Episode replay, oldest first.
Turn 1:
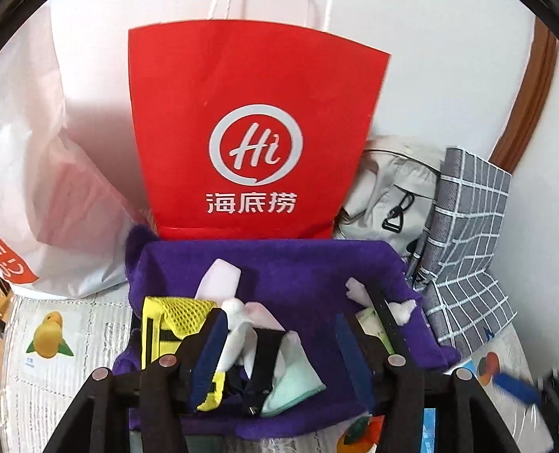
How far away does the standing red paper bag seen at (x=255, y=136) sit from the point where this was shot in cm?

Roughly 20.6 centimetres.

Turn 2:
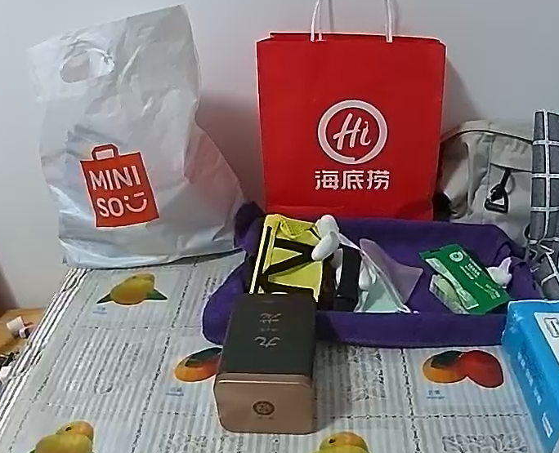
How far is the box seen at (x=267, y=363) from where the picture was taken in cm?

Roughly 39.4 centimetres.

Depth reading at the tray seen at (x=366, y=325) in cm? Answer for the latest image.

Roughly 48.3 centimetres.

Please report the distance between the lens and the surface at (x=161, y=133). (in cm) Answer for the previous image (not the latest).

Roughly 18.5 centimetres.

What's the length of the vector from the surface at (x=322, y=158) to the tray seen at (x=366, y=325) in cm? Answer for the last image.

Roughly 24.3 centimetres.

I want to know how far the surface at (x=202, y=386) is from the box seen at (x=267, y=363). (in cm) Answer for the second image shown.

Roughly 9.9 centimetres.

